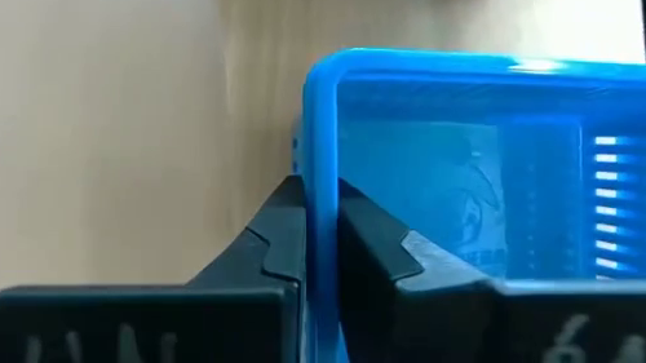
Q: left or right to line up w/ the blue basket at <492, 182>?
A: Right
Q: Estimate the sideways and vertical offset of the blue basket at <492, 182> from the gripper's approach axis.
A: Right 7.6 cm, then down 2.6 cm
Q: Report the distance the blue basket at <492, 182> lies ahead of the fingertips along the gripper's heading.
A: 6.2 cm
